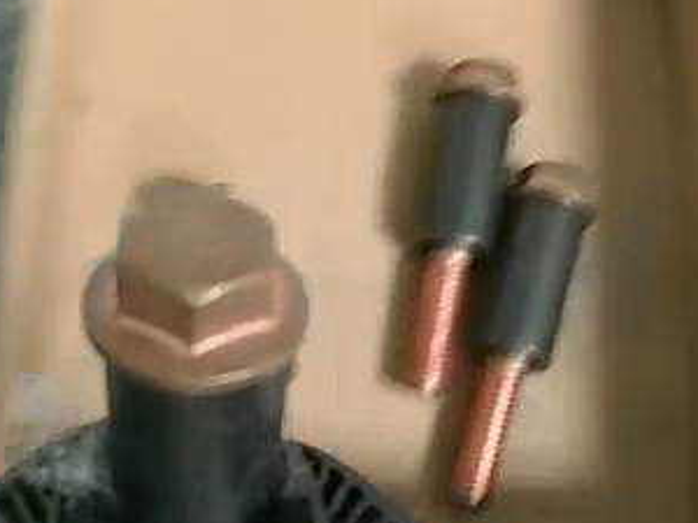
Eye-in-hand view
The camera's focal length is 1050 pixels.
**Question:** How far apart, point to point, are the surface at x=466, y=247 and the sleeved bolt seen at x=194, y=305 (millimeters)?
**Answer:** About 152 millimetres

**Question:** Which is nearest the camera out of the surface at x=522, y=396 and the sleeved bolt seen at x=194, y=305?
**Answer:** The sleeved bolt seen at x=194, y=305

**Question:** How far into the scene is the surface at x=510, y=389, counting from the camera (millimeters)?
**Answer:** About 225 millimetres

